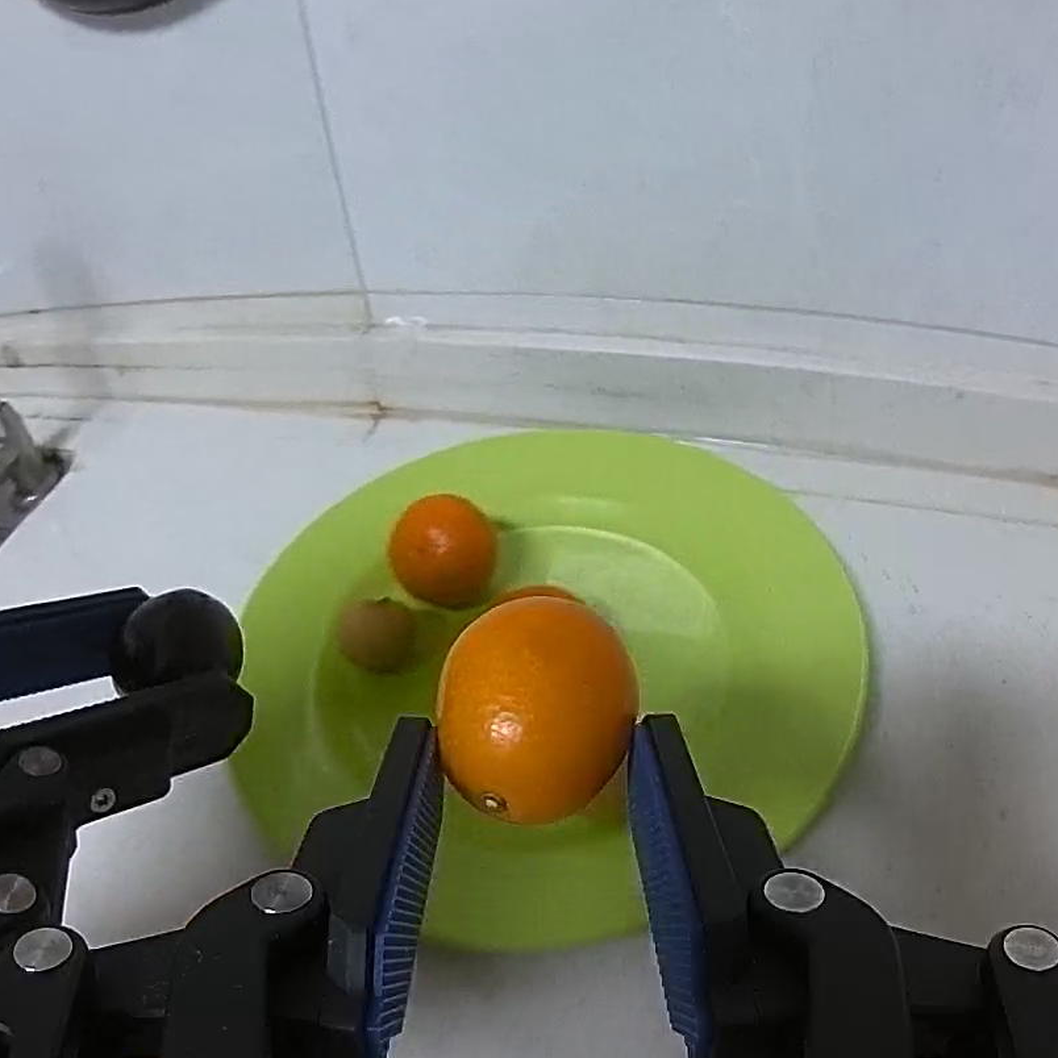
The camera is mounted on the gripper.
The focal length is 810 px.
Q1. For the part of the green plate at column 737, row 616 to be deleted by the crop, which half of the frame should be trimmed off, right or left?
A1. right

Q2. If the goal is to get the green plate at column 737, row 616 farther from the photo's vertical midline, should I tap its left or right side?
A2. left

